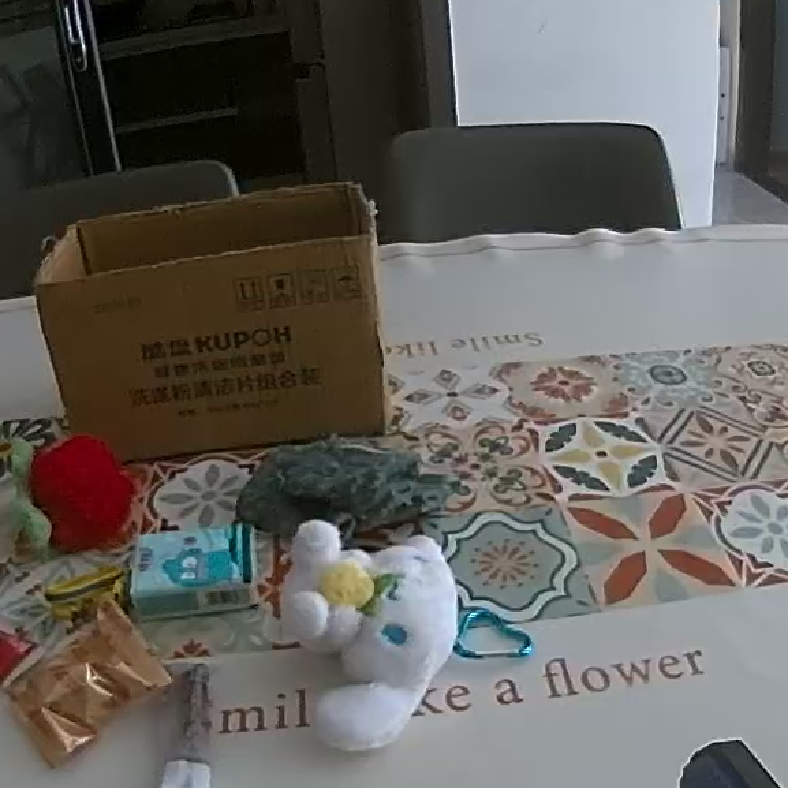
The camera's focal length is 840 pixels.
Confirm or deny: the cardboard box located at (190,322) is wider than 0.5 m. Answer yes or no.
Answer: no
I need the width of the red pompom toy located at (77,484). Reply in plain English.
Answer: The red pompom toy located at (77,484) has a width of 0.06 m.
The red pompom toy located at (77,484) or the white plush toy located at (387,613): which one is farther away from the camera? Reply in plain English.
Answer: When the red pompom toy located at (77,484) and the white plush toy located at (387,613) are compared by camera distance, the farther is the red pompom toy.
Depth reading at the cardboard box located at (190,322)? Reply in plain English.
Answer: The cardboard box located at (190,322) lies at roughly 0.55 m from the camera.
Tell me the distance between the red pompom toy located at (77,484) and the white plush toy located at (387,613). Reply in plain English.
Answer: Between the red pompom toy located at (77,484) and the white plush toy located at (387,613), the distance is 0.23 m.
